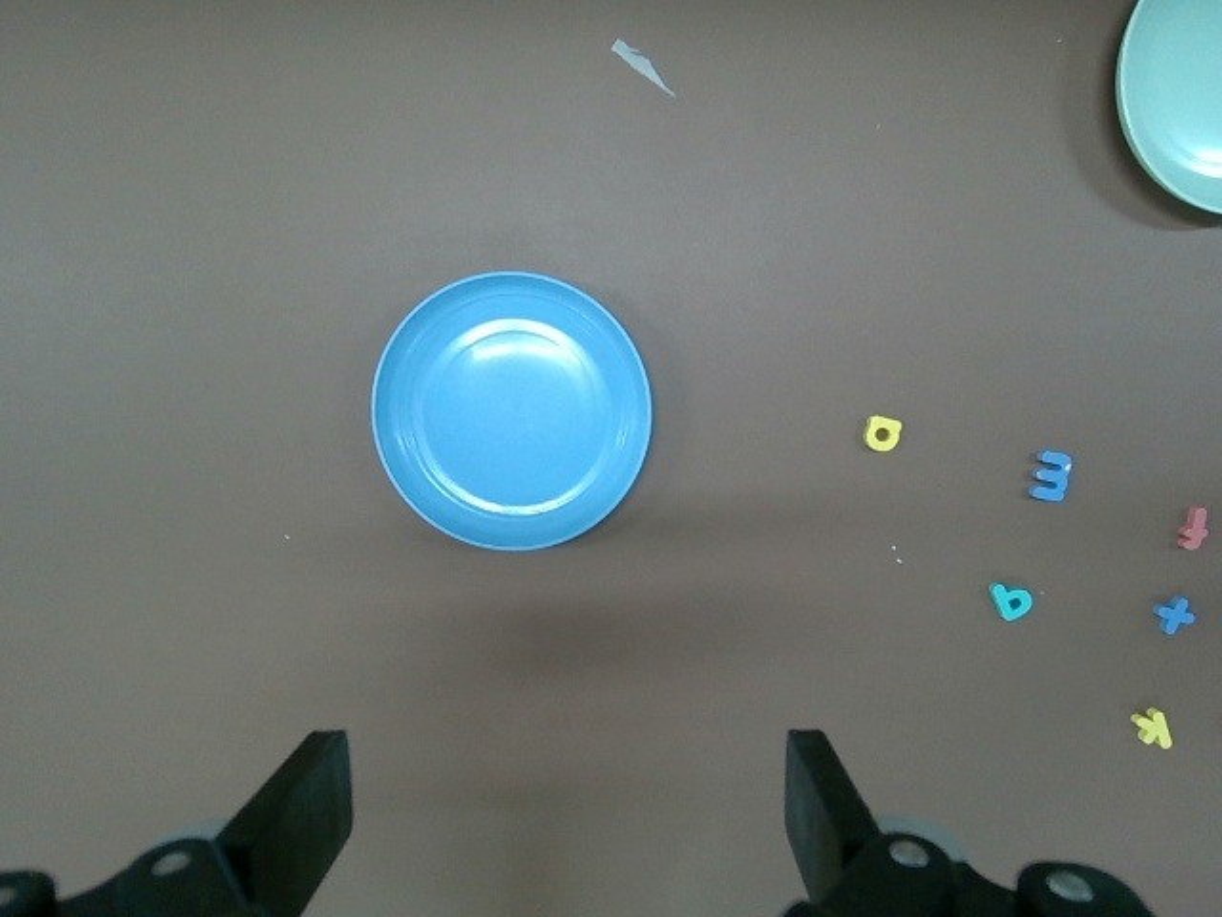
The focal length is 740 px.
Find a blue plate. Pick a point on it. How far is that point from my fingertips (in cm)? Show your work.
Where the fingertips would meet: at (570, 746), depth ≈ 16.4 cm
Blue plate: at (510, 386), depth ≈ 53.6 cm
Forward = object depth − fingertip depth = 53.6 − 16.4 = 37.2 cm
Right of the fingertips ≈ -6.6 cm
Down from the fingertips ≈ -12.0 cm
Straight-line distance = √(forward² + right² + down²) = √(37.2² + (-6.6)² + (-12.0)²) = 39.6 cm
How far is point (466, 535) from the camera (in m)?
0.539
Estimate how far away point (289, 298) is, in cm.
53.2
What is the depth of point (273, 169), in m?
0.520
